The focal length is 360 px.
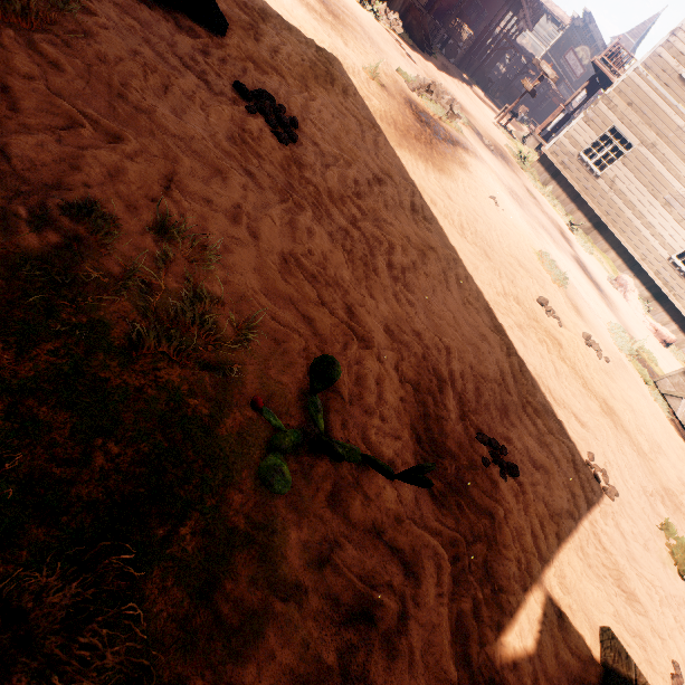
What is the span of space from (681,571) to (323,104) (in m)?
7.47

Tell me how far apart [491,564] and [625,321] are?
39.4ft

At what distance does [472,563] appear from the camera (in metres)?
2.13

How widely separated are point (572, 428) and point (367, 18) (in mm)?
14914

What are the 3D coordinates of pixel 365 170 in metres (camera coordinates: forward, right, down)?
(4.90, 0.32, -2.36)

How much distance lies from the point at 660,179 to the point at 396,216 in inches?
655

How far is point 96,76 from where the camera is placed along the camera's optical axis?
2339mm

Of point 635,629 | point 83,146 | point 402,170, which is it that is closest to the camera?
point 83,146

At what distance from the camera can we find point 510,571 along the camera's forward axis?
2341 millimetres

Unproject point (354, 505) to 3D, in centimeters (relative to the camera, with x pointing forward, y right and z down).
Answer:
(176, 6, 80)

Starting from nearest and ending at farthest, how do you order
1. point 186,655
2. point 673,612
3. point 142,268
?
point 186,655 < point 142,268 < point 673,612

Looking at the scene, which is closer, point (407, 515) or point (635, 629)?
point (407, 515)

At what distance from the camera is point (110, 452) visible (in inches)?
51.7

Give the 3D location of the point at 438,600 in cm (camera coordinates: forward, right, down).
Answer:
(179, 49, 130)

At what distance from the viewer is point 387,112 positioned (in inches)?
284

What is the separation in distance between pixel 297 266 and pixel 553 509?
316 centimetres

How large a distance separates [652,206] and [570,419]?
1602 cm

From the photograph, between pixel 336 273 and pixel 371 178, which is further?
pixel 371 178

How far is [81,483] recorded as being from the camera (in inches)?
47.9

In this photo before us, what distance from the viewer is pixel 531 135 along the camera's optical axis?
2086 cm

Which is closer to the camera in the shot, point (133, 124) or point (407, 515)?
point (407, 515)

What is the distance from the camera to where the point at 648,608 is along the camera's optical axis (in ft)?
10.7

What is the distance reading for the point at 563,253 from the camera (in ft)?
36.2
